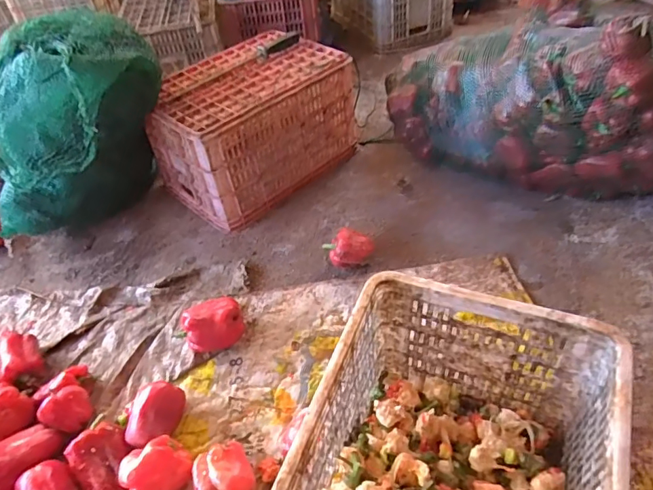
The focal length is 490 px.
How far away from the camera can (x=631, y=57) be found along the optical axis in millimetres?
944

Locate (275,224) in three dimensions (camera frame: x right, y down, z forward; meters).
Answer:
(-0.134, -0.054, 1.282)

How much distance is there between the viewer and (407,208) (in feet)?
4.187

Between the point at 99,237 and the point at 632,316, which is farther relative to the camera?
the point at 99,237

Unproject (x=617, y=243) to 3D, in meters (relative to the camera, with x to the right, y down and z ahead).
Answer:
(0.679, -0.002, 1.141)

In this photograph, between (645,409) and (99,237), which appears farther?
(99,237)

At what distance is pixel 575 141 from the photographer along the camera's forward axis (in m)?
1.120

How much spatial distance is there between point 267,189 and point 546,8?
3.177ft

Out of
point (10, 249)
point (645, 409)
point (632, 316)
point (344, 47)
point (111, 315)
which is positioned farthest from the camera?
point (344, 47)

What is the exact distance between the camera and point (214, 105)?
1.182 metres

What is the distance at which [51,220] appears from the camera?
4.054ft

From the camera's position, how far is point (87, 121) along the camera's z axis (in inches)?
41.40

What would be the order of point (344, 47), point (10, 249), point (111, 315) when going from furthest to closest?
point (344, 47), point (10, 249), point (111, 315)

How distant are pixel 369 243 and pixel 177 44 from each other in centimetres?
109.2

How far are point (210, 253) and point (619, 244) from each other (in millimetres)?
977

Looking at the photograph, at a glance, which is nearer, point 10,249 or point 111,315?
point 111,315

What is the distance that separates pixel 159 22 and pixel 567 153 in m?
1.407

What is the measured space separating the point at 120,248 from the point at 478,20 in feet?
5.901

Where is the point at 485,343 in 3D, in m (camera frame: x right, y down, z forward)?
(0.245, 0.151, 0.752)

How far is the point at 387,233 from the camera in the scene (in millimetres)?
1220

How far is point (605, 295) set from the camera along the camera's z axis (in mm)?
1035

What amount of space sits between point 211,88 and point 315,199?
391 mm

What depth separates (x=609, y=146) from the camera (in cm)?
108.9
